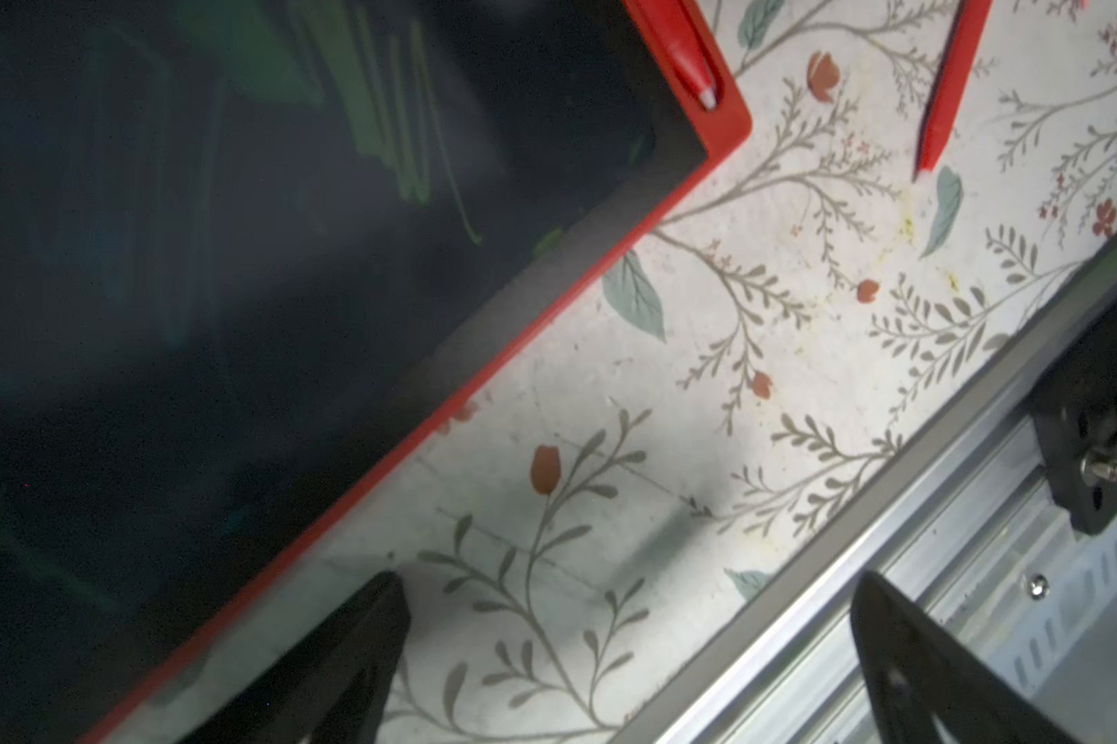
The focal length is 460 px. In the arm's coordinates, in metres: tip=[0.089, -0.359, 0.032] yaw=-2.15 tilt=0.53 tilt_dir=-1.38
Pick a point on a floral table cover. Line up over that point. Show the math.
Floral table cover: pixel (582, 527)
Going straight down, the gripper lands at: (595, 545)
Error right in the image ≈ -0.003 m
Error up in the image ≈ 0.005 m
Image right, in the arm's axes = (cos(yaw), sin(yaw)) = (cos(-2.15), sin(-2.15)) = (-0.547, -0.837)
Image up, in the arm's axes = (-sin(yaw), cos(yaw)) = (0.837, -0.547)
Move = error right × image right + error up × image up = -0.003 × (-0.547, -0.837) + 0.005 × (0.837, -0.547) = (0.006, 0.000) m
New position = tip + move = (0.089, -0.359) + (0.006, 0.000) = (0.095, -0.359) m
Distance to move = √(0.006² + 0.000²) = 0.006 m
Lined up before the move (within 0.02 m)? 0.006 < 0.02, so yes
